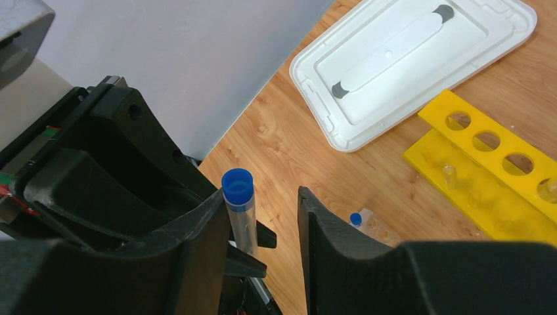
<question>How far laterally do the gripper fingers have to travel to be aligned with the blue-capped tube @ (238, 191)?</question>
<answer>left by 0.3 inches</answer>
<question>Say whether the arm needs to shift left or right to align with the yellow tube rack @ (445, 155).</question>
<answer>right</answer>
<question>Is the white lid to your left, gripper-wise? (yes/no)</question>
<answer>no</answer>
<question>Project the fingertip-to-yellow tube rack vector onto the approach axis: how long is it?</question>
<answer>5.7 inches</answer>
<question>how much further does the gripper need to advance to be level with the white lid</question>
<answer>12.5 inches</answer>
